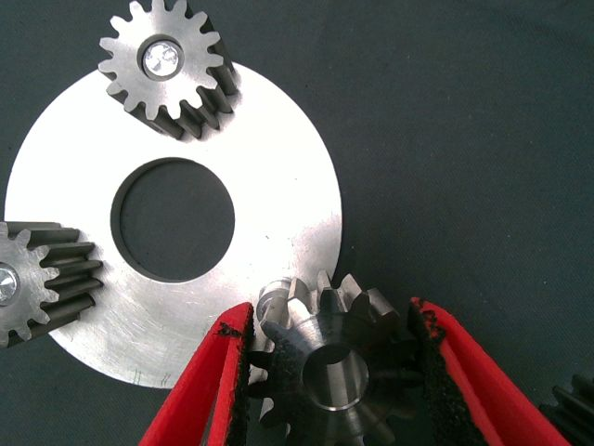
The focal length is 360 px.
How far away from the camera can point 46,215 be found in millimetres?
143

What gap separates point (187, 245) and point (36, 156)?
70 millimetres

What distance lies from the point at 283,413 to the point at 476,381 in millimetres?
42

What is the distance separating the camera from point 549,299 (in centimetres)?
15.6

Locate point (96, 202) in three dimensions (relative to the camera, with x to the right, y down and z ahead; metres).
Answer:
(-0.084, -0.007, 0.144)

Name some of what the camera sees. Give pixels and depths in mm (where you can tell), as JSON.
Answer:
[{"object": "smaller gear", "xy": [334, 367], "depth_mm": 85}, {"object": "bare steel peg", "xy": [271, 299]}]

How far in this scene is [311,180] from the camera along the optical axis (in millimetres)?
146

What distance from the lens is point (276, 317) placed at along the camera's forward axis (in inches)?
3.40

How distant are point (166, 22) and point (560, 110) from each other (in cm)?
16.6

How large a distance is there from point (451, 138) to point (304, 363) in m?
0.120

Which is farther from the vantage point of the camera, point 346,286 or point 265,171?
point 265,171

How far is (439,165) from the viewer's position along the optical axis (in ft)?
0.508

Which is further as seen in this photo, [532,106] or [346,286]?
[532,106]

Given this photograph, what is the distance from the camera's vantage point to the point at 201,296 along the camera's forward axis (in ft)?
0.476

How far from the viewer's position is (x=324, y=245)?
0.479 ft

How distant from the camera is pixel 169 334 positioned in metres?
0.145

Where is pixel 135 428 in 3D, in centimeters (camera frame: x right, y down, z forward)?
(-7.1, 9.0, 15.0)
